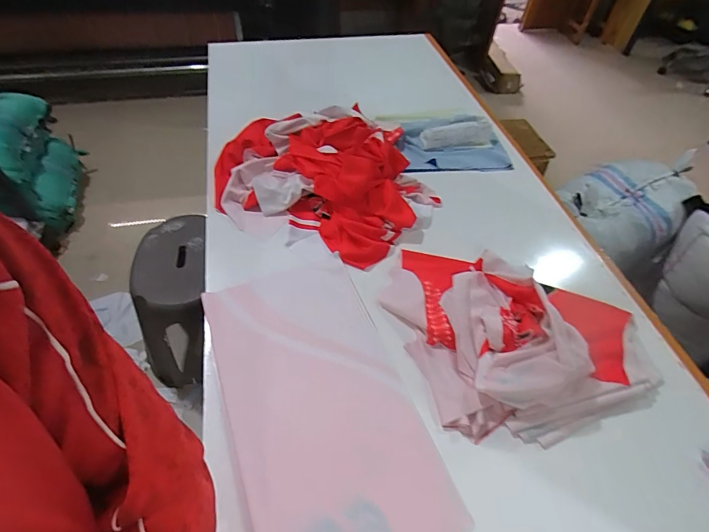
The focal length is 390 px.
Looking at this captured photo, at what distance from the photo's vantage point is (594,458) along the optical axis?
0.57 meters

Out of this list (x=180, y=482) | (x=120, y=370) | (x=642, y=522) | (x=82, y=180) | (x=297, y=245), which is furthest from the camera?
(x=82, y=180)

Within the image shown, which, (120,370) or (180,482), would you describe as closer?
(120,370)

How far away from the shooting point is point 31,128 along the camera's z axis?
6.237ft

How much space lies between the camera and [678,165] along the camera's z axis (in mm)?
1184

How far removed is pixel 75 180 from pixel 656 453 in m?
2.52

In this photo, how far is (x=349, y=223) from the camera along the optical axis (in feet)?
2.59

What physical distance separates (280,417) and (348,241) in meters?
0.35

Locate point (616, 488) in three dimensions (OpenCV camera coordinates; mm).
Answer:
(363, 308, 552)

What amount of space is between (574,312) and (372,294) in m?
0.35

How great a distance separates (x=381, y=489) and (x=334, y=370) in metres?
0.18

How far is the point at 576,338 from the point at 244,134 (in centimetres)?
79.0

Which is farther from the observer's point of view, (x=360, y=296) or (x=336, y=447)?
(x=360, y=296)

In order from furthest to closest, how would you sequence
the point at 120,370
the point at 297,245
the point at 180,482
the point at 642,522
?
1. the point at 297,245
2. the point at 642,522
3. the point at 180,482
4. the point at 120,370

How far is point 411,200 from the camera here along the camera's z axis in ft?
2.76

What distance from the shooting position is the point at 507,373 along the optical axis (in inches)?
22.96

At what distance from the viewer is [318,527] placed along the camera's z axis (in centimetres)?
50.4

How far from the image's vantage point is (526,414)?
0.58 meters

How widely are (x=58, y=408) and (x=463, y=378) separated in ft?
1.68

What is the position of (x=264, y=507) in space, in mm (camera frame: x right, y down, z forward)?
(-120, 320, 523)

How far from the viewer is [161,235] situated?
1290 mm

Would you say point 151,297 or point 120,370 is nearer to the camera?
point 120,370

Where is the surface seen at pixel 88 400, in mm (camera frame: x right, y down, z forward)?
(-181, 91, 265)
